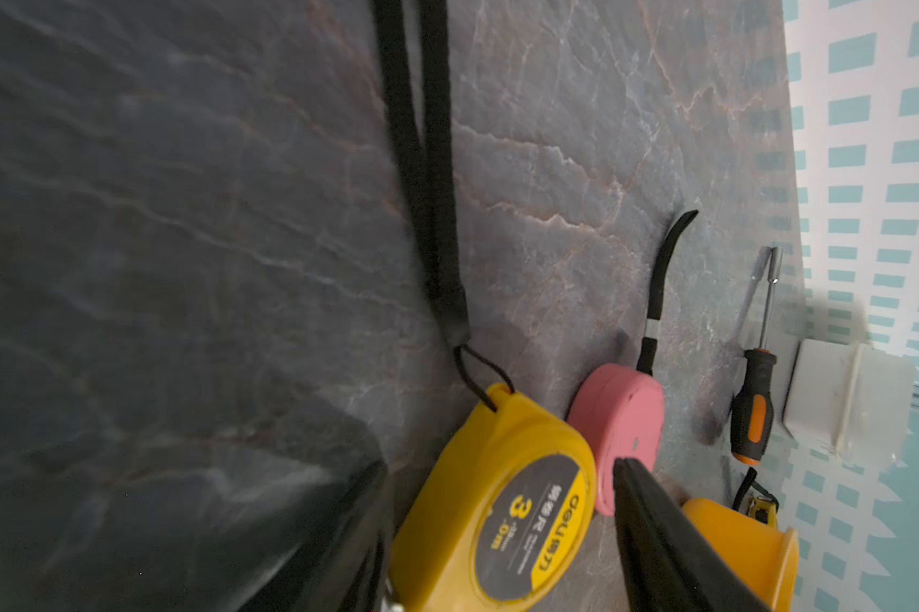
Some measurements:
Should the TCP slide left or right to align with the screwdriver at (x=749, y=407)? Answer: Right.
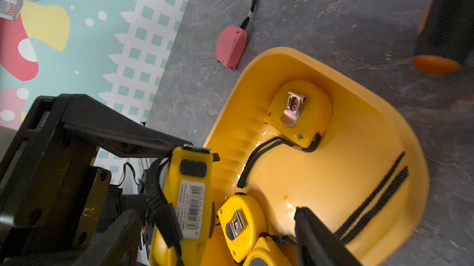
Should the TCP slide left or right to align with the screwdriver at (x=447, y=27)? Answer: Right.
